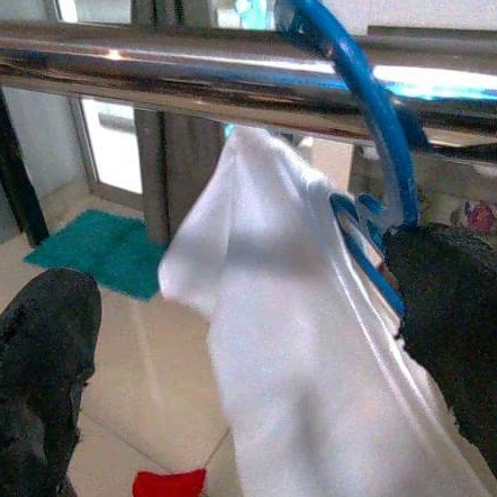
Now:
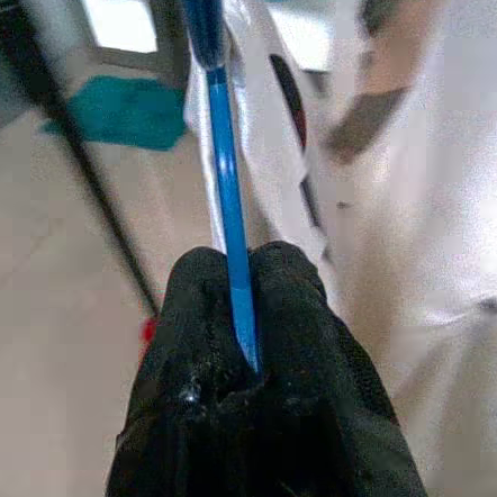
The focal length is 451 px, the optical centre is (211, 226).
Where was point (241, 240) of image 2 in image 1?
moved
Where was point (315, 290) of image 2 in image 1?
on the gripper
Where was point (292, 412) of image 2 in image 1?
on the gripper
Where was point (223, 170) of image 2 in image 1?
moved
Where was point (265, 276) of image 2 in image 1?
on the gripper
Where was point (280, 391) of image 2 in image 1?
on the gripper
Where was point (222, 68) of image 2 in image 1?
moved
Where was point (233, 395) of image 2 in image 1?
on the gripper
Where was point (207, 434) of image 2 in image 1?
on the gripper
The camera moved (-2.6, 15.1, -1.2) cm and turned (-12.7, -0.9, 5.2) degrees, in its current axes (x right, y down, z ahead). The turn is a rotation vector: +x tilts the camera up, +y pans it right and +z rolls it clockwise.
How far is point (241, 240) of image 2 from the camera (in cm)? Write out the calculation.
Match in image 1: it moved, so can't triangulate
Depth ≈ 7.4 cm
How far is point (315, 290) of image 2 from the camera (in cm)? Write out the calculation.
Match in image 1: it moves with the camera, so can't triangulate
Depth ≈ 7.7 cm
